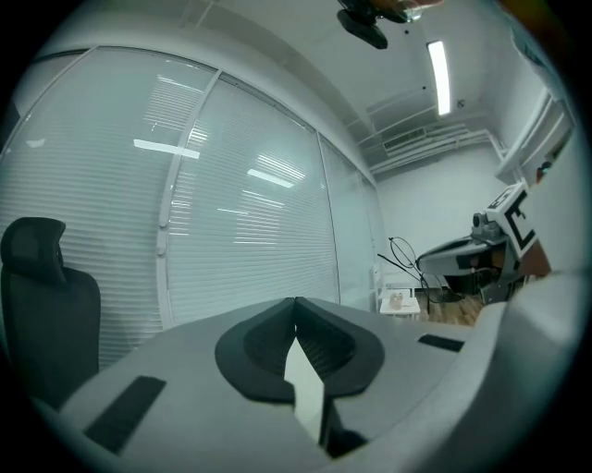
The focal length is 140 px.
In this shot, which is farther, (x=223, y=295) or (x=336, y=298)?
(x=336, y=298)

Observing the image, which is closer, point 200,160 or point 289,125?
point 200,160

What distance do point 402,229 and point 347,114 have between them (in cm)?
241.6

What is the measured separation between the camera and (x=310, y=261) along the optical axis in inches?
35.12

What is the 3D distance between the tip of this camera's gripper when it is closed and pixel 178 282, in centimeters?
53.0

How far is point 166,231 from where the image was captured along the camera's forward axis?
39.4cm

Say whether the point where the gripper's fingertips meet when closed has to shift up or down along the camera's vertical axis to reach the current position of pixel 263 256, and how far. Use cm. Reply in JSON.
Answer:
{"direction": "down", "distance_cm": 5.4}

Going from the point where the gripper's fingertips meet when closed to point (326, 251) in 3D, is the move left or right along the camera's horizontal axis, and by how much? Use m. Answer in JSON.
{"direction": "right", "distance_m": 0.229}

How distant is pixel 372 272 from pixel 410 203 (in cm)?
181.7

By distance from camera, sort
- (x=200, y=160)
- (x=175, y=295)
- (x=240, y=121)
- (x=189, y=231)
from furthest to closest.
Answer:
(x=240, y=121)
(x=200, y=160)
(x=189, y=231)
(x=175, y=295)

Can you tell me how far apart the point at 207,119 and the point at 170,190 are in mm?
456

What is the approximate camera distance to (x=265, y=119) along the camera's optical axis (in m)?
0.829

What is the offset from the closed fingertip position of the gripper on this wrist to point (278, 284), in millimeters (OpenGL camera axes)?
(-95, -205, -588)

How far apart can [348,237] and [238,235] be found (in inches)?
41.43

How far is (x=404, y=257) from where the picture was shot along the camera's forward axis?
2.329 m

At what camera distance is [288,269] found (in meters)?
0.758

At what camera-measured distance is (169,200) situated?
1.350 ft

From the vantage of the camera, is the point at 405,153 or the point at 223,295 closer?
the point at 223,295

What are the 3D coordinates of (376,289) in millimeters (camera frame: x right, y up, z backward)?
(1094, -746, -1654)

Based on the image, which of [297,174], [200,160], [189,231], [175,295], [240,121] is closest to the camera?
[175,295]

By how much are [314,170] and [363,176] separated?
5.146 ft

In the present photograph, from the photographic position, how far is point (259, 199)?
70.5cm

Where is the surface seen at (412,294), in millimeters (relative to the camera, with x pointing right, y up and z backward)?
(1374, -709, -1290)

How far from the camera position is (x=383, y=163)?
2356 millimetres

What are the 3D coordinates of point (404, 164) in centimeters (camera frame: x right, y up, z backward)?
(233.9, 149.9, -236.2)

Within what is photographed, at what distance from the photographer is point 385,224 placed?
262.7cm

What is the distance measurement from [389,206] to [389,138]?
144.6 cm
